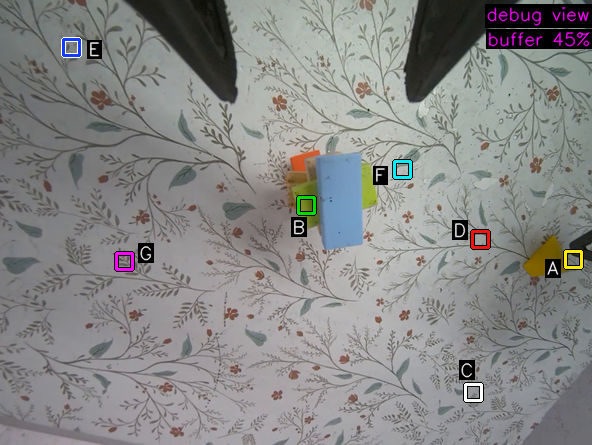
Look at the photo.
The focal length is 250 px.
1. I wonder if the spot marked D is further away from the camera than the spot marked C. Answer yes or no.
no
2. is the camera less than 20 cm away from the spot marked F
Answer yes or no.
no
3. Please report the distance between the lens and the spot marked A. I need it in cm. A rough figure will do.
approximately 33 cm
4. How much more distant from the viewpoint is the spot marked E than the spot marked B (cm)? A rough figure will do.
approximately 6 cm
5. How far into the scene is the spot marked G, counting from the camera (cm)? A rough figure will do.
approximately 29 cm
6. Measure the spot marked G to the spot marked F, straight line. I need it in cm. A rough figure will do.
approximately 33 cm
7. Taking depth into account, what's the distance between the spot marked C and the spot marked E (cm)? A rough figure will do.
approximately 66 cm
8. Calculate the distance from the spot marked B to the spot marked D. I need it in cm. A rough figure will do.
approximately 28 cm
